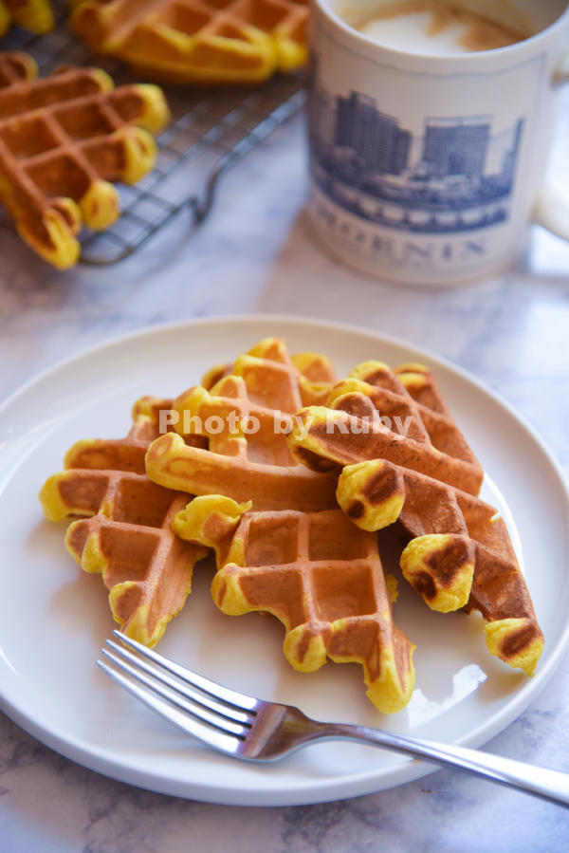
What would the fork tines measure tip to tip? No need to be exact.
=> 5 cm
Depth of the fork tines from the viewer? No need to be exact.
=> 39 cm
